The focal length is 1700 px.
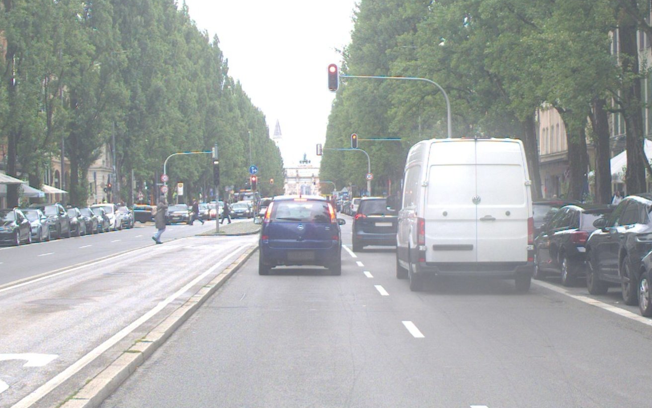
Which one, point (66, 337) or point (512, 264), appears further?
point (512, 264)

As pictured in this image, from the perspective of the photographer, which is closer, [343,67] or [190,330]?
[190,330]

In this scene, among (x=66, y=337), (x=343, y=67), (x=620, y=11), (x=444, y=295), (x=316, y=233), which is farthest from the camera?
(x=343, y=67)

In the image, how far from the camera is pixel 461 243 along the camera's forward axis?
2729 cm

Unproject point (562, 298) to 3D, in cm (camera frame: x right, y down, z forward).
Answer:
(366, 145, 2624)

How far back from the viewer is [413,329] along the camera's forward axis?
20.0 meters

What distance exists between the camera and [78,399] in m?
12.1

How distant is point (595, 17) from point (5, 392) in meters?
35.9

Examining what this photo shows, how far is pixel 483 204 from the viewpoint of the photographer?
89.5ft

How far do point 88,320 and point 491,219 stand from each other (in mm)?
9283

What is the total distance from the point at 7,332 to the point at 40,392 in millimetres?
5443

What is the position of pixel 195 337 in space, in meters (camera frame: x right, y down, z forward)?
(-1.43, 1.44, 18.60)

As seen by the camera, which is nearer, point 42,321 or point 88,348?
point 88,348

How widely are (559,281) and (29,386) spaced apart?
1952 centimetres

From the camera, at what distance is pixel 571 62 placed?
50621mm

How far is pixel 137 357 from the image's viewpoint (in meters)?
15.3

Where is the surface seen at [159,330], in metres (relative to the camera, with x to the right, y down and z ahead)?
(-1.78, 1.35, 18.28)

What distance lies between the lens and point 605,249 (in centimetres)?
2766

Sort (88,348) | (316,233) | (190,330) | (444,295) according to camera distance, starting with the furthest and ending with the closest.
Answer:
(316,233), (444,295), (190,330), (88,348)

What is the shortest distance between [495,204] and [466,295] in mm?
1577

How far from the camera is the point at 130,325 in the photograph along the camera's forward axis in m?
19.0

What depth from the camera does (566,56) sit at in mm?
50967

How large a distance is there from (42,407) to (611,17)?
39.5 m
